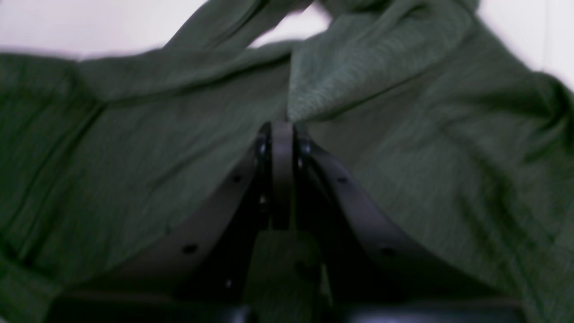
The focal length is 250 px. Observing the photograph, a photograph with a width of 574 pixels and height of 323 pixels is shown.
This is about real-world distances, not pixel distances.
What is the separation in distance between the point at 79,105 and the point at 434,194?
0.29 meters

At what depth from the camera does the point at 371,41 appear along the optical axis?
6.31 inches

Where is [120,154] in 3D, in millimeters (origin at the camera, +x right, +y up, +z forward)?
(-137, 6, 201)

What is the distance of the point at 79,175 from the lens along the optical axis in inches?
8.11

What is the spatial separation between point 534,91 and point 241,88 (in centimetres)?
20.7

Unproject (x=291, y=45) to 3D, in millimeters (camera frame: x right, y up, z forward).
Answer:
(3, 82, 173)

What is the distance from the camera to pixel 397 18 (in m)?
0.16

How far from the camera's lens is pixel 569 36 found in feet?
0.54

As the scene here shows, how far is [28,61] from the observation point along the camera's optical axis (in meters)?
0.20

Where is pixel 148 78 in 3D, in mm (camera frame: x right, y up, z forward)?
(-108, 65, 191)

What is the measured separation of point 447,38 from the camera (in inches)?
6.48

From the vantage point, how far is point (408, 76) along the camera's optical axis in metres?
0.17

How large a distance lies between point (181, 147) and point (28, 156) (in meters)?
0.14

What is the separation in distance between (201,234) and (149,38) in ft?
0.63

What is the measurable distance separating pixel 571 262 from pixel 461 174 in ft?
0.36

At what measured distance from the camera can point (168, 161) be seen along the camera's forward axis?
19.8 centimetres

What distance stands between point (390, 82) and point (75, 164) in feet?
0.84

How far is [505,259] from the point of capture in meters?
0.18
